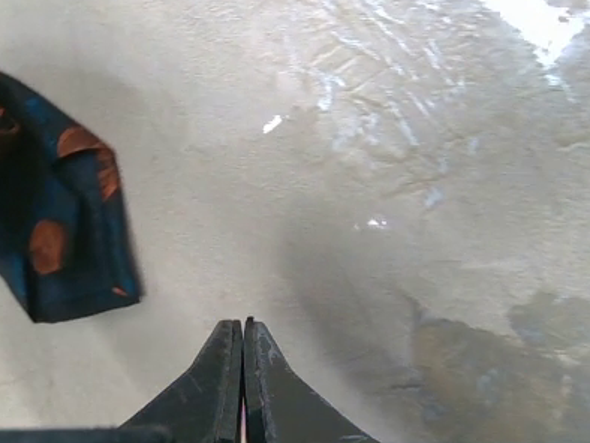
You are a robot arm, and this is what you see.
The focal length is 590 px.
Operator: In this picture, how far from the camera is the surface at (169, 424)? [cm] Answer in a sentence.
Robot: Looking through the camera, the surface at (169, 424) is about 8.1 centimetres away.
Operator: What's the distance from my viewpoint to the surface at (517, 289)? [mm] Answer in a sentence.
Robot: The surface at (517, 289) sits 147 millimetres from the camera.
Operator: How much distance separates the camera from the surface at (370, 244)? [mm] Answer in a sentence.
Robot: From the viewpoint of this photo, the surface at (370, 244) is 164 millimetres away.
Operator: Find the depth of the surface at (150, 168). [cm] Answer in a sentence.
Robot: The surface at (150, 168) lies at roughly 20.0 centimetres from the camera.
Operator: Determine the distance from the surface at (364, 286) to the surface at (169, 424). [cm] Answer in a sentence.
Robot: The distance from the surface at (364, 286) to the surface at (169, 424) is 9.3 centimetres.
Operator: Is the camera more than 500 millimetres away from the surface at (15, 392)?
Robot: no
